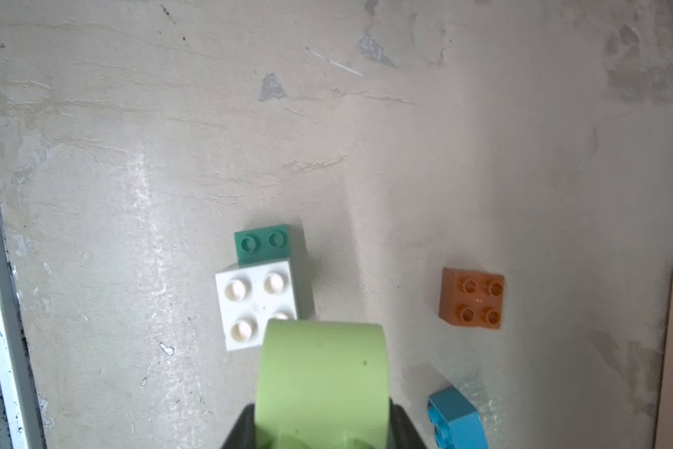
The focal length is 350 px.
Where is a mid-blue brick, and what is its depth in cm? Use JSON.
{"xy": [459, 435], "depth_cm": 20.2}
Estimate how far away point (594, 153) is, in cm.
24.1
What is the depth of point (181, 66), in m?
0.220
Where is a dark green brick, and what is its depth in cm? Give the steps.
Position in the image: (262, 245)
Opposite edges: (236, 249), (290, 240)
Span in the image = sqrt((290 - 236)^2 + (249 - 240)^2) = 55 px
Actual span: about 3.1 cm
Depth = focal length * actual span / span in the image = 350 * 3.1 / 55 = 19.7 cm
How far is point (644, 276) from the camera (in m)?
0.245
